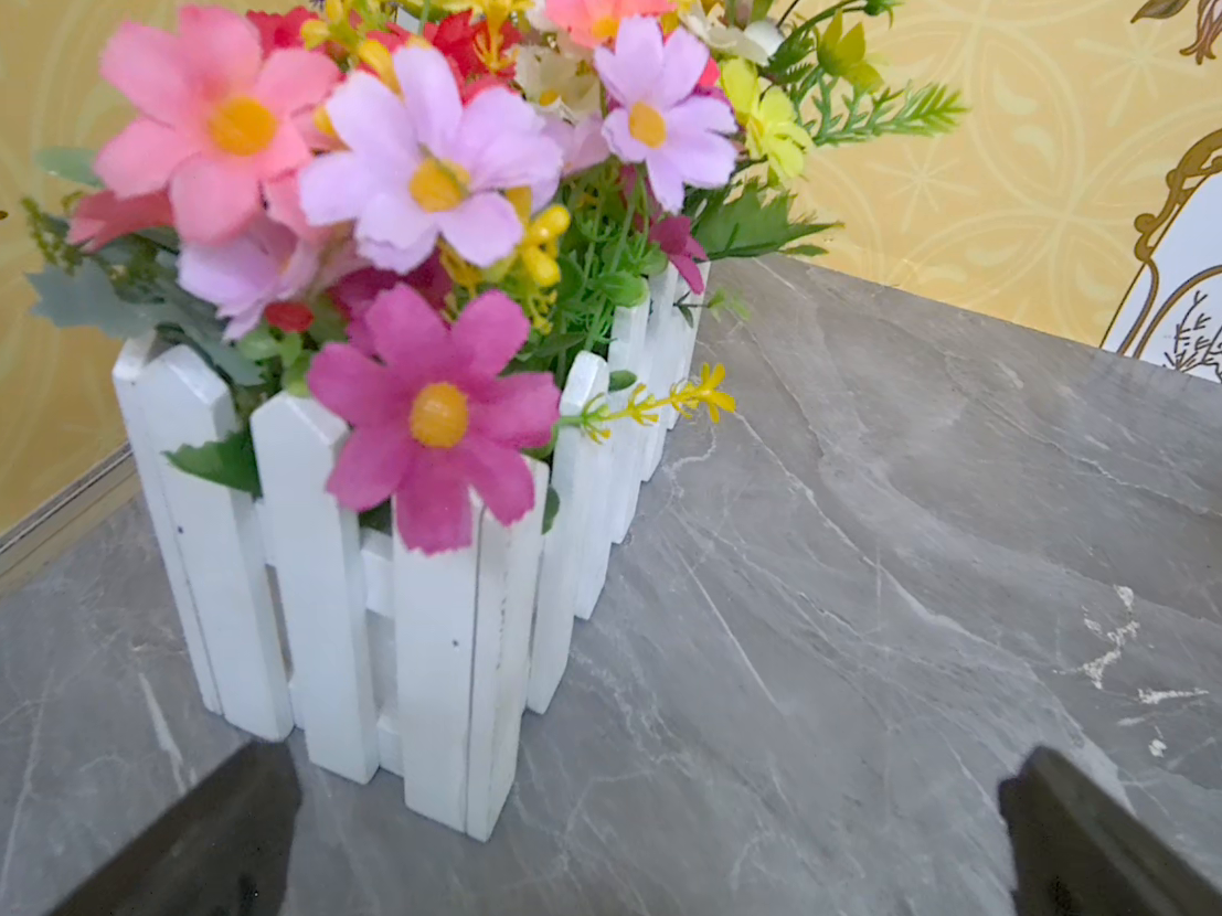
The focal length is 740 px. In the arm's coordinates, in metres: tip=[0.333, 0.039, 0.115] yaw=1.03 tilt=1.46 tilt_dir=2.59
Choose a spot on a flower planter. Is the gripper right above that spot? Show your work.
Flower planter: pixel (393, 643)
Where the gripper would land: below the image
Error right in the image ≈ -0.048 m
Error up in the image ≈ 0.061 m
Image right, in the arm's axes = (cos(yaw), sin(yaw)) = (cos(1.03), sin(1.03)) = (0.515, 0.857)
Image up, in the arm's axes = (-sin(yaw), cos(yaw)) = (-0.857, 0.515)
Move = error right × image right + error up × image up = -0.048 × (0.515, 0.857) + 0.061 × (-0.857, 0.515) = (-0.077, -0.010) m
New position = tip + move = (0.333, 0.039) + (-0.077, -0.010) = (0.256, 0.029) m
Length of the move = √((-0.077)² + (-0.010)²) = 0.078 m
Lined up (within 0.02 m)? 0.078 ≥ 0.02, so no
